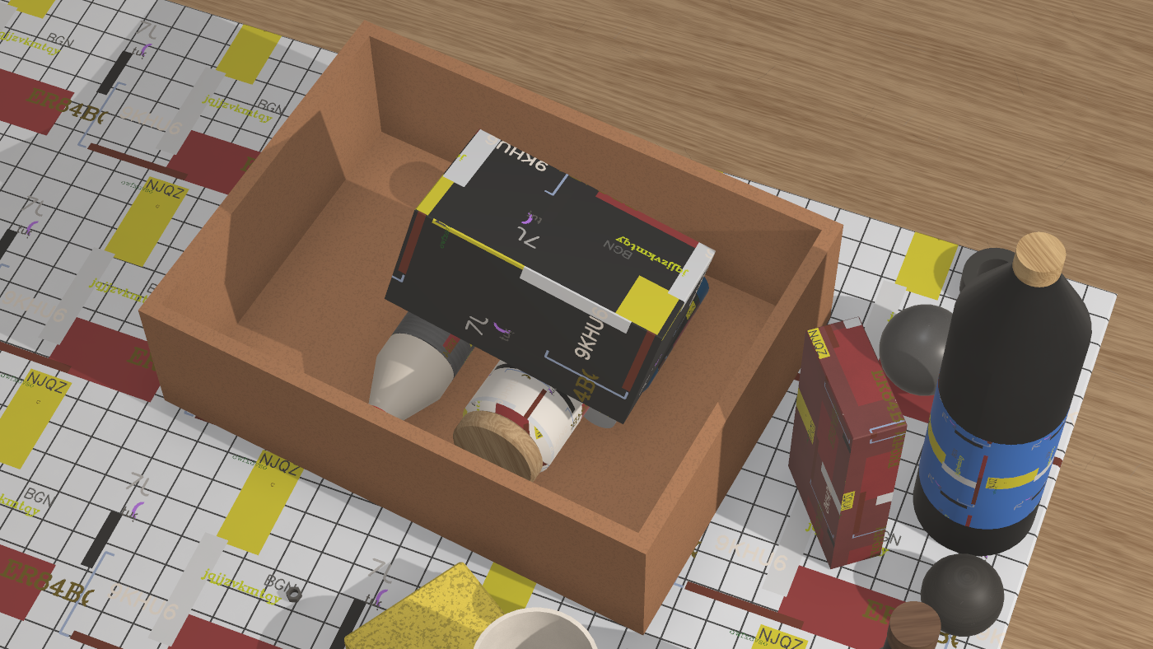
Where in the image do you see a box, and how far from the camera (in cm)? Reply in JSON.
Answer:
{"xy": [548, 274], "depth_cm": 157.0}

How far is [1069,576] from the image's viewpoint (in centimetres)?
259.7

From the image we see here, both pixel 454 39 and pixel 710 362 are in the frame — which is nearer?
pixel 710 362

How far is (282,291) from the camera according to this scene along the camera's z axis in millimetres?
1808

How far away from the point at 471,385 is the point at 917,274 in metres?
0.35

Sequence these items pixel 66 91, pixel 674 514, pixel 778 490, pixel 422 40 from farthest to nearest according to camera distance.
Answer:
pixel 422 40 > pixel 66 91 > pixel 778 490 > pixel 674 514

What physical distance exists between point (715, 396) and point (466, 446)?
20.8 cm

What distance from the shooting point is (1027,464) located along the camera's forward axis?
1.58 meters

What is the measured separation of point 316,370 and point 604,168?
26.1 cm

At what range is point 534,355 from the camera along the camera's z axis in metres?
1.61

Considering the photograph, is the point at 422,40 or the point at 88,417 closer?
the point at 88,417

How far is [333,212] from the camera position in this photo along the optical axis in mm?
1848

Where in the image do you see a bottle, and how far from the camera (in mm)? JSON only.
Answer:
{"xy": [1001, 400], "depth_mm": 1510}

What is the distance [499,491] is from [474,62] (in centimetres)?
148.2

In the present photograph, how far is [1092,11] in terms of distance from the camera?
3038mm

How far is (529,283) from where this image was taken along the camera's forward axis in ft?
5.17

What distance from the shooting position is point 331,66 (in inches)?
69.98

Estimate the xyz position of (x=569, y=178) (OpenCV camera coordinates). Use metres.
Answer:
(-0.005, -0.101, 1.646)

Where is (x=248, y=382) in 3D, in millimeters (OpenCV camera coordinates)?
(-228, 40, 1659)
